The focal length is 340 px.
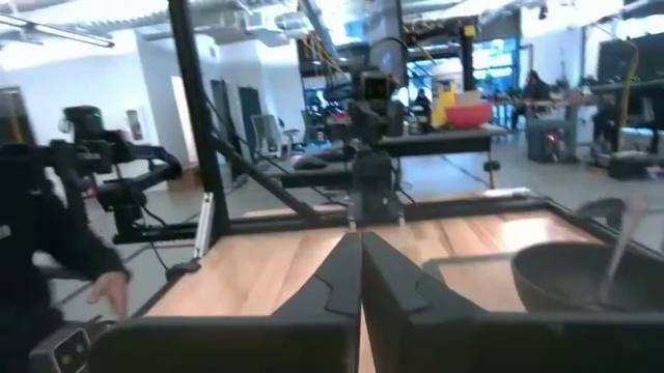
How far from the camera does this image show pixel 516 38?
4.775 m

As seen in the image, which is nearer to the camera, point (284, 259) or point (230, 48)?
point (284, 259)

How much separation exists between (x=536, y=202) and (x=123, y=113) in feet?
16.973

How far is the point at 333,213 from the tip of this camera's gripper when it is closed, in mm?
676

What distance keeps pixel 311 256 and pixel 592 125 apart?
5.076m

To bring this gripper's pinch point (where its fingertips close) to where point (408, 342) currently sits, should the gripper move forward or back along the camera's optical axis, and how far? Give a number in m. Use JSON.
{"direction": "back", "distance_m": 0.049}

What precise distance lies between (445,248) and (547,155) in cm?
474.6

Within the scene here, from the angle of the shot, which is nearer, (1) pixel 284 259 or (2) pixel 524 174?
(1) pixel 284 259

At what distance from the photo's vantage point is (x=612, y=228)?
1.992 feet

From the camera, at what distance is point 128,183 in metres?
0.791

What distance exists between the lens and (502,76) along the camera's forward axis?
192.96 inches

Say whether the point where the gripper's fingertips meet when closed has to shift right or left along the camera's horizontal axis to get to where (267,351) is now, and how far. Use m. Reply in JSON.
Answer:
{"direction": "left", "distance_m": 0.017}

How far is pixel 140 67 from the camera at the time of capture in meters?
4.587

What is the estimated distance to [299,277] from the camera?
0.552 meters

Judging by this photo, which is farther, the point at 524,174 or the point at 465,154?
the point at 524,174

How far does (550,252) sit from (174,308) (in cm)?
52.2

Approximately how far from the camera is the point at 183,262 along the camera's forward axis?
0.655 meters

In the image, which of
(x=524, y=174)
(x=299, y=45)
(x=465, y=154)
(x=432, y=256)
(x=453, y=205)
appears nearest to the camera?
(x=432, y=256)

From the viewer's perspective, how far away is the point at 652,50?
3.638m

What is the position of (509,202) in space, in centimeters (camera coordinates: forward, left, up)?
(73.8, -40.0, -3.1)

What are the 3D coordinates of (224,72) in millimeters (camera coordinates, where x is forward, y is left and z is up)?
(4733, 1465, 1643)

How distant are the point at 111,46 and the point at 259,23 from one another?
78.72 inches

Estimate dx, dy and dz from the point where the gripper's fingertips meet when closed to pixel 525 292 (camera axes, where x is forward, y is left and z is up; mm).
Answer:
(233, -191, -88)

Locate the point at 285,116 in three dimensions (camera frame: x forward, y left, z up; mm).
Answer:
(4910, 622, 1048)

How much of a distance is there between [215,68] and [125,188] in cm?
441.8

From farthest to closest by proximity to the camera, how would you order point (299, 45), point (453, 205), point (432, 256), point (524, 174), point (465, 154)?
point (299, 45)
point (524, 174)
point (465, 154)
point (453, 205)
point (432, 256)

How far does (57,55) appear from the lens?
4.322 m
